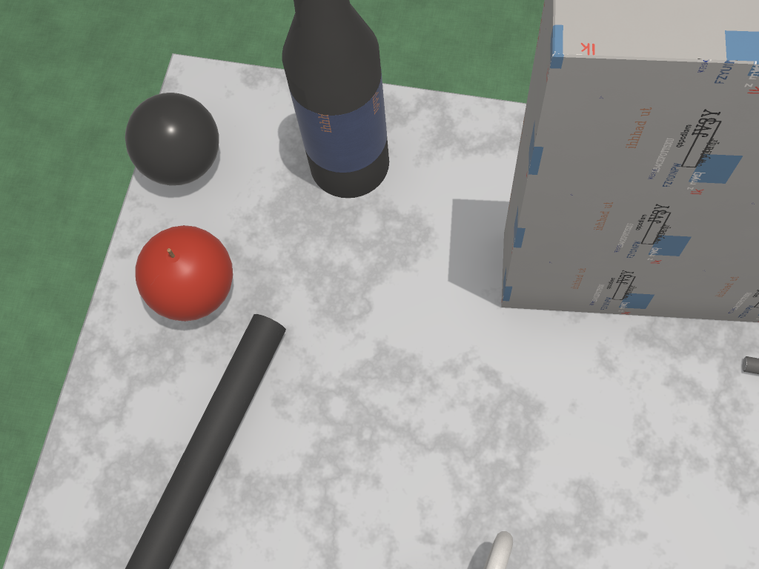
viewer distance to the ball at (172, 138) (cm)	63.8
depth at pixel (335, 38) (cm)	52.6
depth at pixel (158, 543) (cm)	57.5
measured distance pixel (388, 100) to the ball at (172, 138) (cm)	17.2
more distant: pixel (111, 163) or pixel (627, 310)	pixel (111, 163)
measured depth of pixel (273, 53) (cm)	171.8
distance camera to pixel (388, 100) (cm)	71.2
